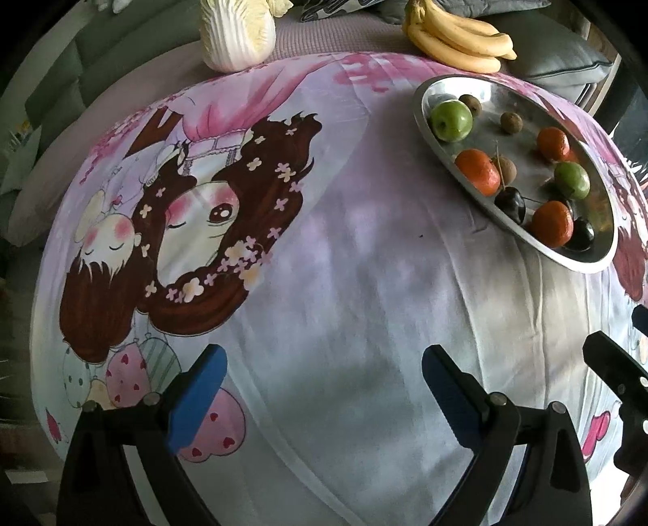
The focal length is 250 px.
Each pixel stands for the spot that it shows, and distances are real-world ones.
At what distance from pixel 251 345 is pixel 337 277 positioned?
0.223ft

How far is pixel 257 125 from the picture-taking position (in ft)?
0.668

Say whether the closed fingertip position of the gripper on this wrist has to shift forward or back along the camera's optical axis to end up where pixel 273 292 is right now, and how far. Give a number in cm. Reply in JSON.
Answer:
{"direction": "forward", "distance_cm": 2.4}

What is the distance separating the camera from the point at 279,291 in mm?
154

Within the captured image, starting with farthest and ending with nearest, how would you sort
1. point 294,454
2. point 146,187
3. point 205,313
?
point 146,187 → point 205,313 → point 294,454

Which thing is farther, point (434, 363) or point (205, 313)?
point (205, 313)

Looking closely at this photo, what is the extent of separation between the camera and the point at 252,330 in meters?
0.148

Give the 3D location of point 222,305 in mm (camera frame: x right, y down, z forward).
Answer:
(-68, 18, 156)

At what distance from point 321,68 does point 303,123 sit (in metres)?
0.121

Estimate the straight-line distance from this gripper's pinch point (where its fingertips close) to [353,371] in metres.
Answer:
0.025

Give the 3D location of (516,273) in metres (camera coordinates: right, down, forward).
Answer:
(0.135, -0.004, 0.135)

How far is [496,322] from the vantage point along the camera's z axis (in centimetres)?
12.8

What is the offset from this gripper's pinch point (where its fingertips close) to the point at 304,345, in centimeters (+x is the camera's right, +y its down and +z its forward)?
(-1.1, 0.4, 1.1)

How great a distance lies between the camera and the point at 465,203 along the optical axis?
15.4 centimetres

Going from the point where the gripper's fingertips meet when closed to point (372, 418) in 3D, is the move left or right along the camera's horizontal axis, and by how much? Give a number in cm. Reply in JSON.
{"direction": "right", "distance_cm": 2.8}

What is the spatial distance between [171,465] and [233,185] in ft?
0.633

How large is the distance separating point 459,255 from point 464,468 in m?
0.142

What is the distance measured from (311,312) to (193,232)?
11.6 centimetres

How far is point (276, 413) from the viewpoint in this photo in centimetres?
13.0

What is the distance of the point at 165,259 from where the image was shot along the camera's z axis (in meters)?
0.172

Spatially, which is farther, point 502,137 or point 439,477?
point 502,137

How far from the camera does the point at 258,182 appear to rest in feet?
0.597

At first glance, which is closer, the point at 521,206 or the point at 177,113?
the point at 521,206

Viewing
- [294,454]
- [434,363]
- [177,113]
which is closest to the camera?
[434,363]

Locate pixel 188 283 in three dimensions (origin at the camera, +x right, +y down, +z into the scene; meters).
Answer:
(-0.099, 0.004, 0.164)

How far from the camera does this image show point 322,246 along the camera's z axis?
159 millimetres

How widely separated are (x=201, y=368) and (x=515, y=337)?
179 millimetres
